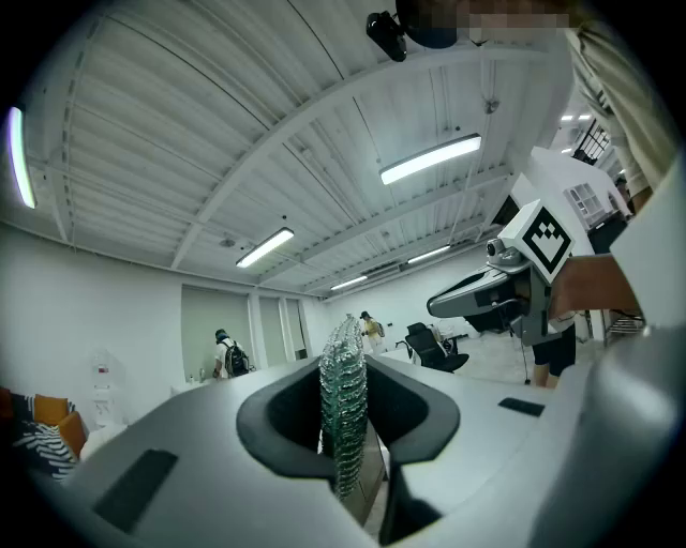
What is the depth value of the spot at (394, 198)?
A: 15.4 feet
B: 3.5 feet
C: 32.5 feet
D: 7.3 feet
D
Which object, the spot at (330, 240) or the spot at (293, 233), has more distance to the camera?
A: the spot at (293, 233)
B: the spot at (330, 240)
B
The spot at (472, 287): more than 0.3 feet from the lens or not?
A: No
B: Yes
B
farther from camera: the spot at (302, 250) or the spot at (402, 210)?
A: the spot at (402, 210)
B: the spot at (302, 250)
B
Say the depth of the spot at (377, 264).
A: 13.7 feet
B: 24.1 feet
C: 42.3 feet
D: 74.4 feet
A
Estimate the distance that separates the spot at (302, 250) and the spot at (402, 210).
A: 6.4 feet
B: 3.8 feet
A
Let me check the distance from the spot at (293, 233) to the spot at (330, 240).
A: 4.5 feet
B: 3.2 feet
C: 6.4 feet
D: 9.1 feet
B
